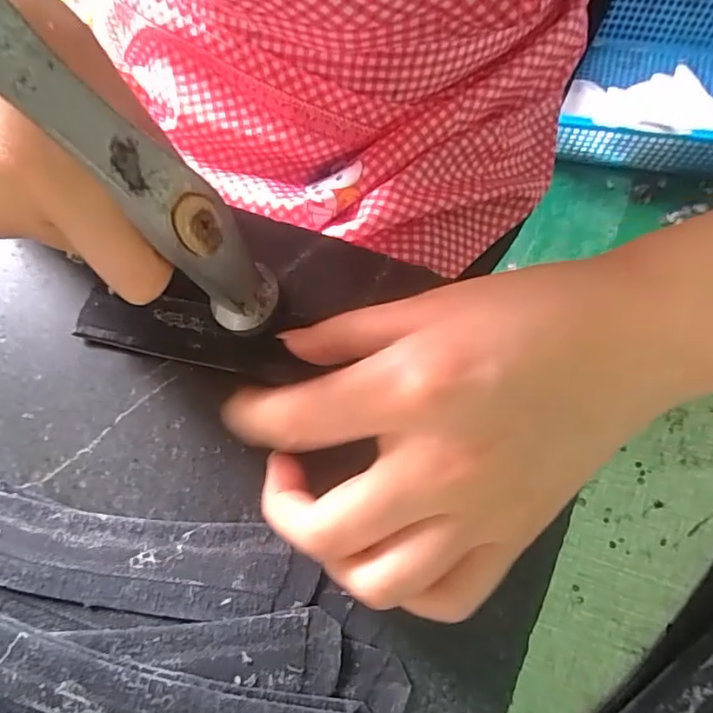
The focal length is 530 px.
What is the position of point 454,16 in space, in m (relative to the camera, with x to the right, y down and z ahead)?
(0.038, -0.134, 0.247)

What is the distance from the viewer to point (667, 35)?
1232mm

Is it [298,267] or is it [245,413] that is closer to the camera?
[245,413]

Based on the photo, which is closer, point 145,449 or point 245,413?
point 245,413

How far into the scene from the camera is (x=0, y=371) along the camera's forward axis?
22.2 centimetres

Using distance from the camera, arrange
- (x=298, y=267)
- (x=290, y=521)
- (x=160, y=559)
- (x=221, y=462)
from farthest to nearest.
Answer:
(x=298, y=267)
(x=221, y=462)
(x=160, y=559)
(x=290, y=521)

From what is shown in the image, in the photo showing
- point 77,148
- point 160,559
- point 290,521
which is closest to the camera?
point 77,148

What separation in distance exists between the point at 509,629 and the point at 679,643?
0.067 m

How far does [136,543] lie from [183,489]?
0.088ft

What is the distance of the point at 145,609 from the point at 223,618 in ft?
0.098

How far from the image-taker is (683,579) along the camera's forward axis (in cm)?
20.2

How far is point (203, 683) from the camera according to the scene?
0.163 meters

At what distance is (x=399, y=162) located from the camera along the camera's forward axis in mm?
350

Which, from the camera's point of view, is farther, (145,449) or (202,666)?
(145,449)

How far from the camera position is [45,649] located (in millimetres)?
163

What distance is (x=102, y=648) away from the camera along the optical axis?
0.168 m

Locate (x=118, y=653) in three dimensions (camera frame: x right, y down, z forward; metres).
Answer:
(-0.086, 0.107, 0.168)

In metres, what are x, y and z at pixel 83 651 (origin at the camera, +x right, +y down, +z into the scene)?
(-0.097, 0.105, 0.165)

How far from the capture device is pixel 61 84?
13.5cm

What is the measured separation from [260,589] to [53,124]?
0.498ft

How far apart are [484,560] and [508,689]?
57 millimetres

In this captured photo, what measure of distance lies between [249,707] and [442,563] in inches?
3.33

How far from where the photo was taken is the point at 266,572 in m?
0.181
